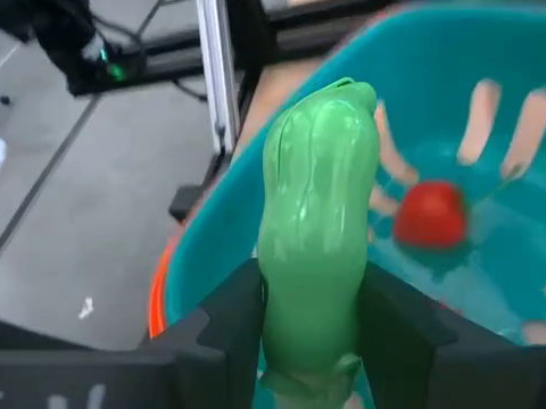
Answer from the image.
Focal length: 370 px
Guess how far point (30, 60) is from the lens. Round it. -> Around 2.75 m
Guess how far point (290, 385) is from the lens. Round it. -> Around 0.09 m
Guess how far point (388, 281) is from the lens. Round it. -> Around 0.09 m
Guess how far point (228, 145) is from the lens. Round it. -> Around 0.32 m
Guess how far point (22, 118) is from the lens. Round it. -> Around 2.28 m
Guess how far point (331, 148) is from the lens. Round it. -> Around 0.08 m
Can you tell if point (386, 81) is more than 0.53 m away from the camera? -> No
